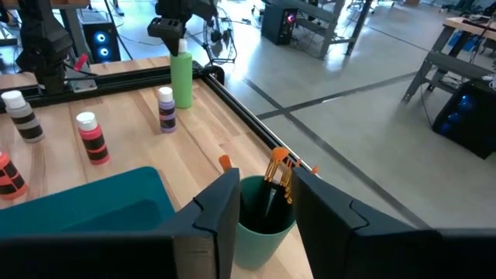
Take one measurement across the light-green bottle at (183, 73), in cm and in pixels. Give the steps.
Physical span: about 4.5 cm
Opposite edges: (171, 73), (191, 73)
Span in pixels = 191 - 171 = 20 px
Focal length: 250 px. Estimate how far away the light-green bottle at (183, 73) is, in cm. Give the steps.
Distance = focal length * physical span / span in pixels = 250 * 4.5 / 20 = 56.2 cm
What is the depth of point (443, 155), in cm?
204.1
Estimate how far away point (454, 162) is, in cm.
198.7
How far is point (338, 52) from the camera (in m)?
3.562
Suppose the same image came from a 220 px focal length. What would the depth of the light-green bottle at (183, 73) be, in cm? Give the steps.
Distance = focal length * physical span / span in pixels = 220 * 4.5 / 20 = 49.5 cm
